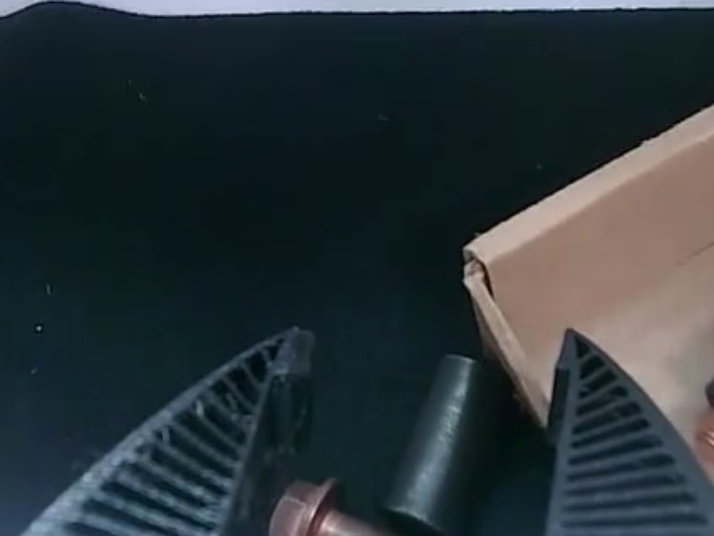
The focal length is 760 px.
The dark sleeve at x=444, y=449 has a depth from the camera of 0.154 metres.
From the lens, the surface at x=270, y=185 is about 0.210 metres away.
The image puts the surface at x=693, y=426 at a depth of 0.153 metres.
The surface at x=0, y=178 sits 0.236 metres from the camera.
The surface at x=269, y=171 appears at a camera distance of 0.212 metres.
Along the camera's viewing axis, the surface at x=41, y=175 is 0.233 metres out.
